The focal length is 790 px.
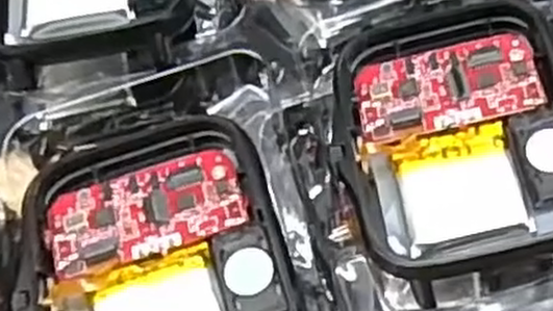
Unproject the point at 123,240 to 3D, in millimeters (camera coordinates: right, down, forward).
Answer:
(-23, 13, 127)

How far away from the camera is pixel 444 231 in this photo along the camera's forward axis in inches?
4.71

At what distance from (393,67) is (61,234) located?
0.060 m

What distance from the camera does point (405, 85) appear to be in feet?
0.429

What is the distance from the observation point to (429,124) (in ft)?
0.416

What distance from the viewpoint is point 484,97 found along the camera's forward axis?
126 millimetres

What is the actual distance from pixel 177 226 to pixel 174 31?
33 mm

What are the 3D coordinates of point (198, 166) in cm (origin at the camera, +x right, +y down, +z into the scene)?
(-1.2, 0.2, 13.1)

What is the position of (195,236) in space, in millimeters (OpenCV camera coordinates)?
(-12, 13, 127)

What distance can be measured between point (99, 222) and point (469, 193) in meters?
0.058

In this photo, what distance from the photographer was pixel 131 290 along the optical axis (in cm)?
12.4

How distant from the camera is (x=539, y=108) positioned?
0.123m

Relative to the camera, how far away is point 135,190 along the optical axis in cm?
13.0

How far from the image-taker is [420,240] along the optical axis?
120 mm

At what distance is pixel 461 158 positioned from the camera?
12.5 cm
